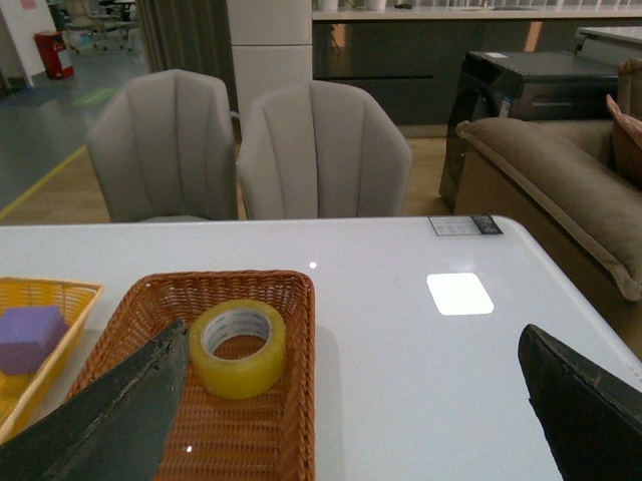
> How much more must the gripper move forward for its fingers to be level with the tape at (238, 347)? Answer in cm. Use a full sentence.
Moving straight along its axis, the tool tip reaches the level of the tape at (238, 347) after 30.6 cm.
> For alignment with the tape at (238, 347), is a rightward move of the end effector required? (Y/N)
N.
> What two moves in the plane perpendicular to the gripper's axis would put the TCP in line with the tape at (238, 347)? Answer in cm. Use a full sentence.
The sideways and vertical offset from the gripper's axis to the tape at (238, 347) is 11.7 cm to the left and 30.4 cm down.
